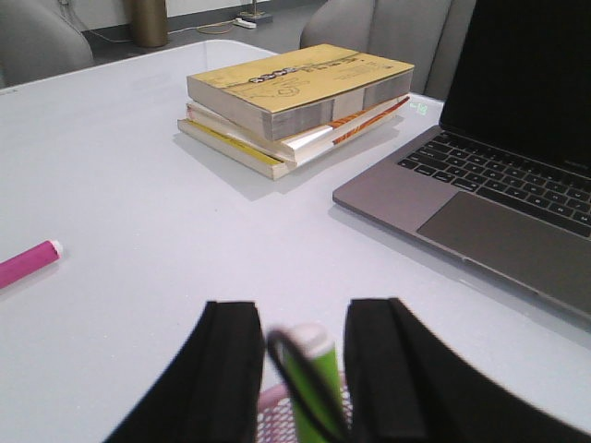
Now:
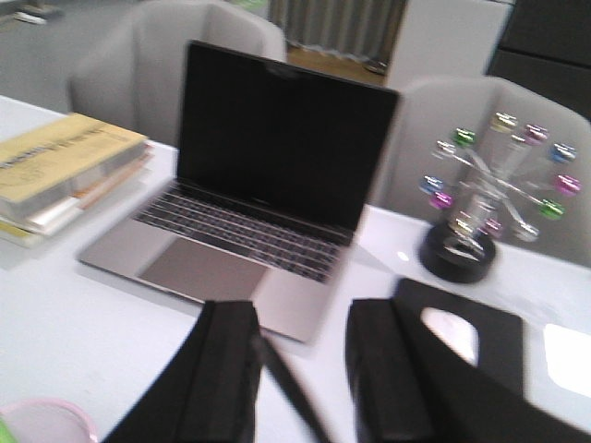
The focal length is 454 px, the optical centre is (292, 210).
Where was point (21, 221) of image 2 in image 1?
[269, 146]
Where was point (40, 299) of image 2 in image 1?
[288, 238]
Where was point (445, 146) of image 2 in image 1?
out of view
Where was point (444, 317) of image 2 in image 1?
out of view
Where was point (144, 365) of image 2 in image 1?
hidden
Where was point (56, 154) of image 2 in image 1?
[310, 74]
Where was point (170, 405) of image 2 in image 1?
on the gripper
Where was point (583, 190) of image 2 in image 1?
out of view
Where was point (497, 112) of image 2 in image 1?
out of view
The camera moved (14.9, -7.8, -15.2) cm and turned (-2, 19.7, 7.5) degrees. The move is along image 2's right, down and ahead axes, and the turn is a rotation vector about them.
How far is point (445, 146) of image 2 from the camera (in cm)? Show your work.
Same point in image 1: out of view, so can't triangulate
Depth by eye: about 58.2 cm
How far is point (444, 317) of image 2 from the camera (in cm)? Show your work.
Same point in image 1: out of view, so can't triangulate
Depth by eye: about 52.7 cm
